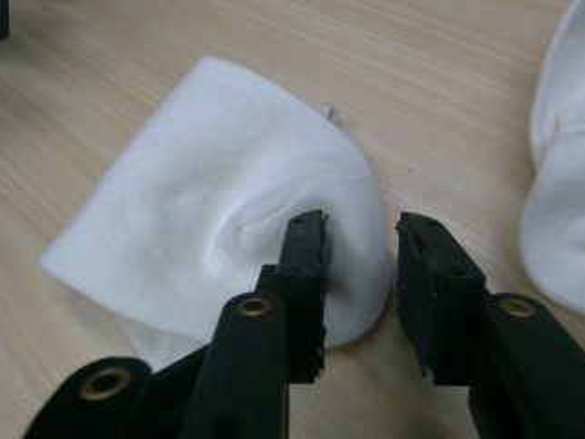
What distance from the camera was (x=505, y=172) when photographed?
0.383 feet

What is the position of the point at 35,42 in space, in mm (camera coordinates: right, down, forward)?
(-120, -83, 196)

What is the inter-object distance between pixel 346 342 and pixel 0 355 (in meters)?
0.105

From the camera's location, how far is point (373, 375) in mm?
101

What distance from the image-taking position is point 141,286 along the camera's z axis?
0.094 m

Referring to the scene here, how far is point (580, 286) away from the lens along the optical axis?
87 mm

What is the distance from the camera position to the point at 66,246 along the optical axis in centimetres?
9.8

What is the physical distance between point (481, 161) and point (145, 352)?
10.9 centimetres

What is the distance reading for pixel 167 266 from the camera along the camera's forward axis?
0.314 ft

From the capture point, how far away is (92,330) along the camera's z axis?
124mm

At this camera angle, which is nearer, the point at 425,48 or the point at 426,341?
the point at 426,341

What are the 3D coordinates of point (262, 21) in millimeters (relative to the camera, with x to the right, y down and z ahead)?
(-12, -85, 170)

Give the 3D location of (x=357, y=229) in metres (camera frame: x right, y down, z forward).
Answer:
(0.015, 0.002, 0.091)

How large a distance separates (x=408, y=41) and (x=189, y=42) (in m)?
0.092

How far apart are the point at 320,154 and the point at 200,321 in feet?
0.161

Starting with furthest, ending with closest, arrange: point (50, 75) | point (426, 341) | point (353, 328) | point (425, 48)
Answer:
point (50, 75)
point (425, 48)
point (353, 328)
point (426, 341)

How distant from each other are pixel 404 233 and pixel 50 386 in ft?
0.358

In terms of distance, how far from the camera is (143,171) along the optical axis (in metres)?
0.116

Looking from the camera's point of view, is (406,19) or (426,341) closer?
(426,341)

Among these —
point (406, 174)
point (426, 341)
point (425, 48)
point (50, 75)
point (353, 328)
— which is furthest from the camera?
point (50, 75)

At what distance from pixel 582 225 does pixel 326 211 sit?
0.211ft

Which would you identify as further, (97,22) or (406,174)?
(97,22)

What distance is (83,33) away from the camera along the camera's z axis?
193 mm
